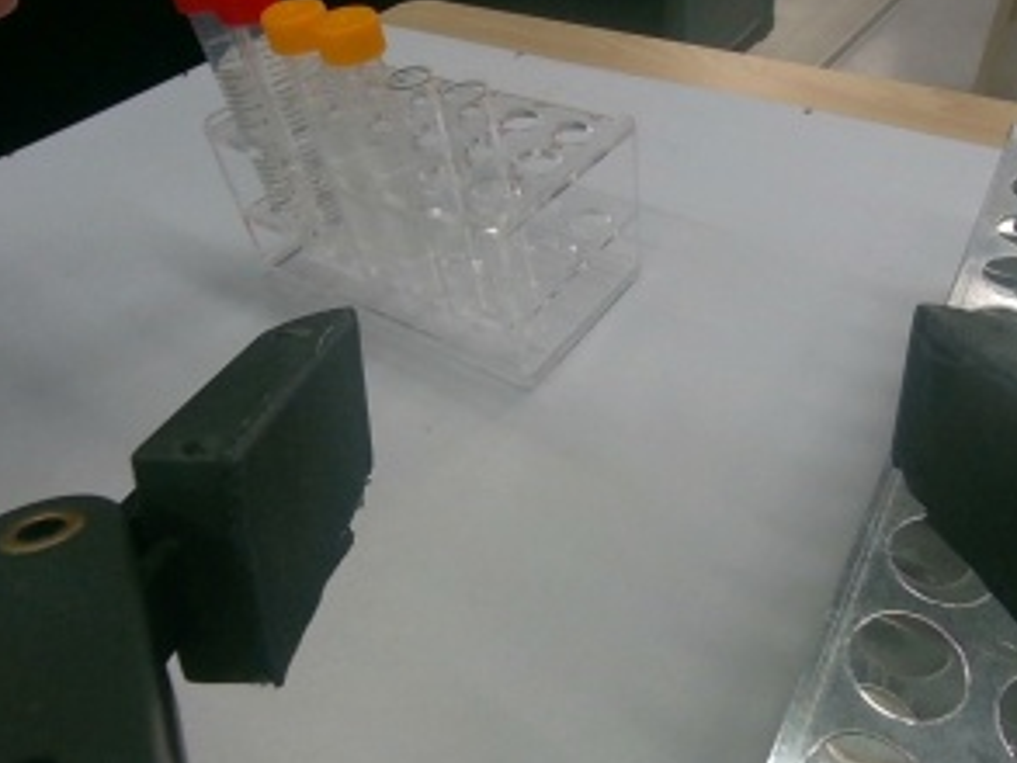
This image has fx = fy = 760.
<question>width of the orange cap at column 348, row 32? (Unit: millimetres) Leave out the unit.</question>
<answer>20</answer>
